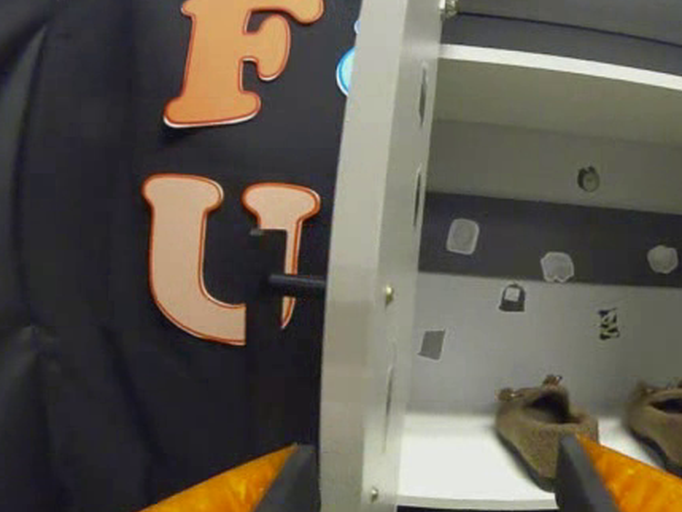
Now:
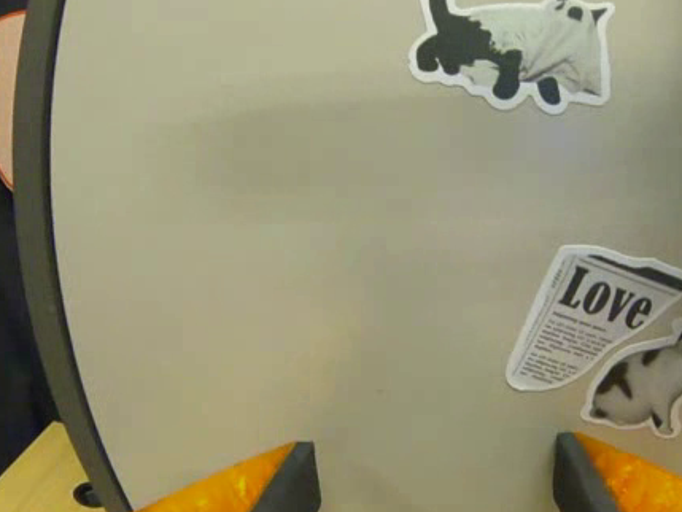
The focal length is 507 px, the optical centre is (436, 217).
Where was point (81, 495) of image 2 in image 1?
out of view
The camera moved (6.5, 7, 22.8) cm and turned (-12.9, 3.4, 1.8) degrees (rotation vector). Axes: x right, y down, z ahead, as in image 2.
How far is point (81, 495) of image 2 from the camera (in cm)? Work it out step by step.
Same point in image 1: out of view, so can't triangulate
Depth ≈ 42.8 cm
